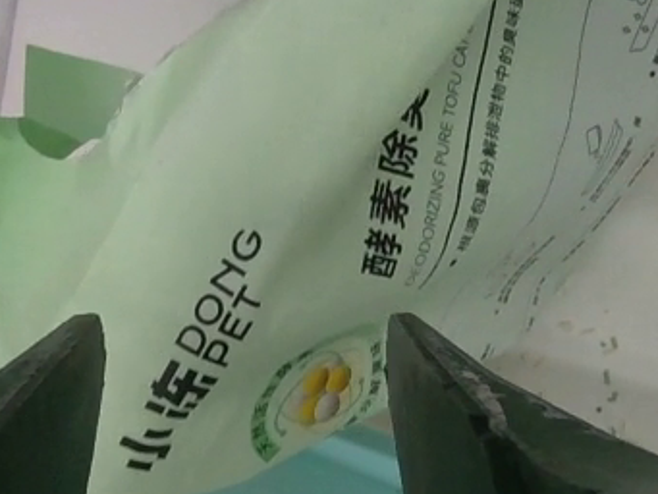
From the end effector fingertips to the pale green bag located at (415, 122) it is 7.3 cm.
